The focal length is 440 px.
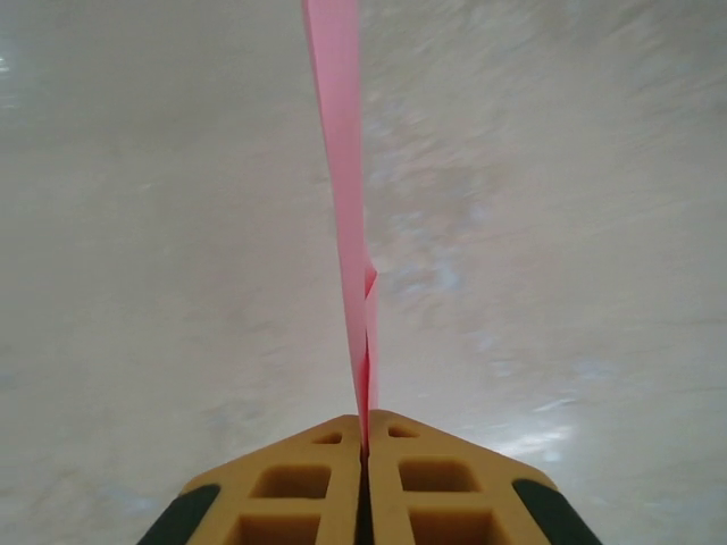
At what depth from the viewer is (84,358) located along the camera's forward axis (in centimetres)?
25.0

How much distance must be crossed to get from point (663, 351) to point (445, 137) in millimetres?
197

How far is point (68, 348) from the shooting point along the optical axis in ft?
0.817

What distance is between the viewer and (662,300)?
11.13 inches

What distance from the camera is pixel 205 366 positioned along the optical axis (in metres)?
0.256

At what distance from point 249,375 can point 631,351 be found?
0.240 meters

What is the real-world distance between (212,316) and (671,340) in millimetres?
289

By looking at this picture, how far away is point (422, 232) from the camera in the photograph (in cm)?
26.7

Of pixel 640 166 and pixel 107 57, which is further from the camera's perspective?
pixel 640 166

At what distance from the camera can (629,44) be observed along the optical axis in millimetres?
276

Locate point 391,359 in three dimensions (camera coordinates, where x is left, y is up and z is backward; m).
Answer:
(-0.019, -0.054, -0.266)

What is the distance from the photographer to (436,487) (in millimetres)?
73

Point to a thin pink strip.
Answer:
(341,170)

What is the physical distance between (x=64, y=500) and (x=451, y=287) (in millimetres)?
256

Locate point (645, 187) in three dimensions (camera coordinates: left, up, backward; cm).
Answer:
(-18.3, 5.2, -28.0)

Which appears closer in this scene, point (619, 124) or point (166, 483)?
point (166, 483)

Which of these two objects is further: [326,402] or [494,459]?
[326,402]

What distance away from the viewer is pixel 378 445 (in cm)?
7.5
